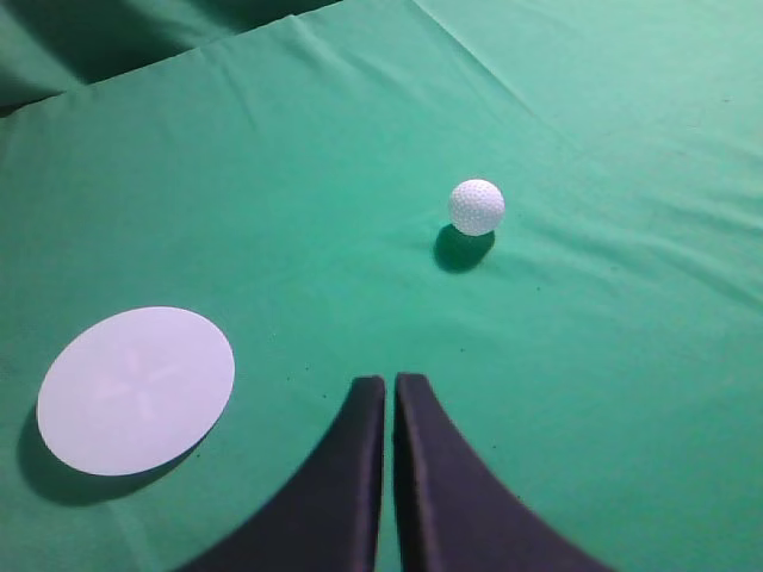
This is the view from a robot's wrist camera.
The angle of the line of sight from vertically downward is 39 degrees.
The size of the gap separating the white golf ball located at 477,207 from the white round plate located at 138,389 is 17.3 centimeters.
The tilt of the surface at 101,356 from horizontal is 7 degrees.
